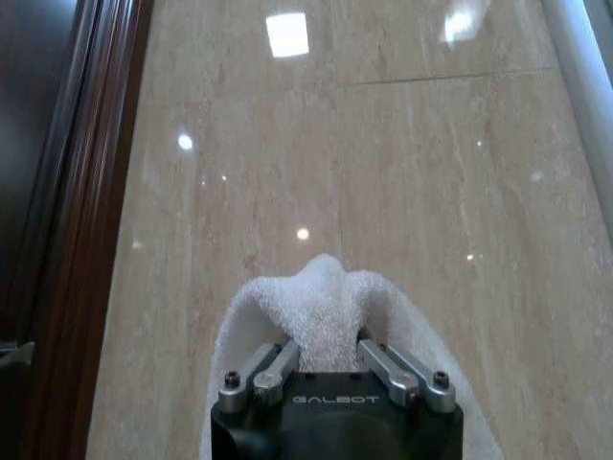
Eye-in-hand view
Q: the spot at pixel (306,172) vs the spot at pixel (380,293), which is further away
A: spot at pixel (306,172)
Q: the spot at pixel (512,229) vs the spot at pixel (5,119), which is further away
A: spot at pixel (5,119)
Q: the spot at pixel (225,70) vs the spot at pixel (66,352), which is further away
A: spot at pixel (225,70)
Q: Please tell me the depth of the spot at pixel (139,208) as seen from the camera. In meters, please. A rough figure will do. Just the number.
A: 0.34
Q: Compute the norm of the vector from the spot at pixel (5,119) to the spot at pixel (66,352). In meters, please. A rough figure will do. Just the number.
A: 0.43
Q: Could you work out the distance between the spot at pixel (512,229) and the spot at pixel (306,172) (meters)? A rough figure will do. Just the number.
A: 0.21
